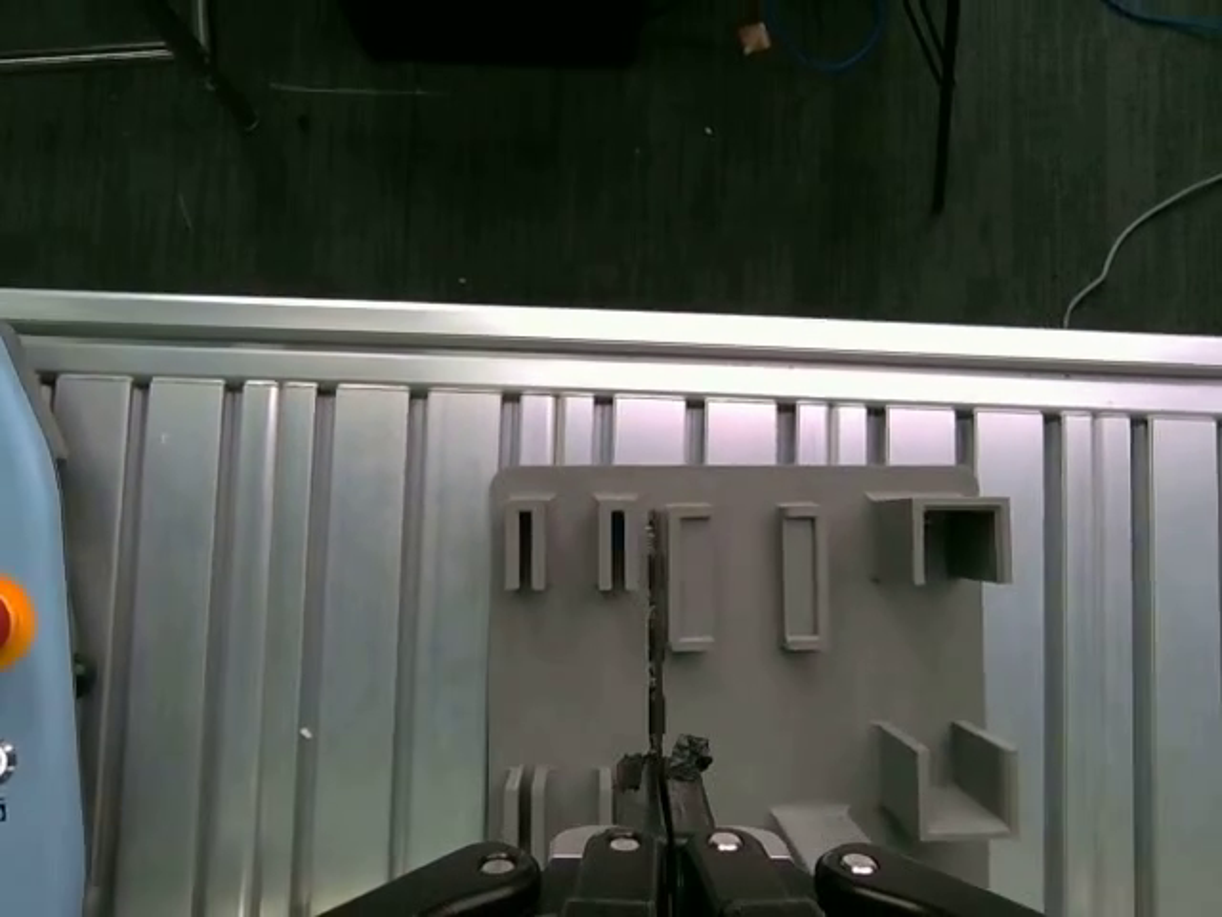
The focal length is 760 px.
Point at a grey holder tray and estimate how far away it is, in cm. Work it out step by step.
Location: (825, 663)
Opposite edges: (489, 673), (982, 673)
Size in the image = 982 − 489 = 493 px
Actual size ≈ 20.5 cm
Depth = focal length × actual size ÷ size in the image = 760 × 20.5 ÷ 493 = 31.6 cm
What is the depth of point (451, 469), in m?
0.319
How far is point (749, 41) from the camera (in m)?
1.156
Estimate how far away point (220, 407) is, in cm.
31.7
